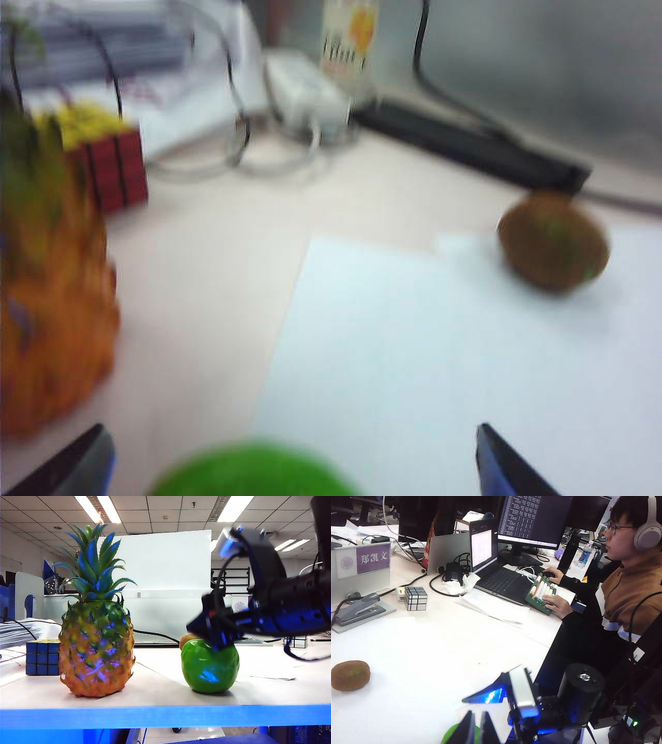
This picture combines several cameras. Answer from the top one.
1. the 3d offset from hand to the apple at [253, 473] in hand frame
left: 1.4 cm; down: 3.8 cm; forward: 1.4 cm
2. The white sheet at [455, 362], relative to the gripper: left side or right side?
right
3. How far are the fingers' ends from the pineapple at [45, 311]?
approximately 10.9 cm
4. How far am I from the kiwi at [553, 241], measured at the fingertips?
approximately 24.5 cm
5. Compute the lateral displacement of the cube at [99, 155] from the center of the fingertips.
left: 15.0 cm
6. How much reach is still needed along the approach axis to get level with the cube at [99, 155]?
approximately 22.7 cm
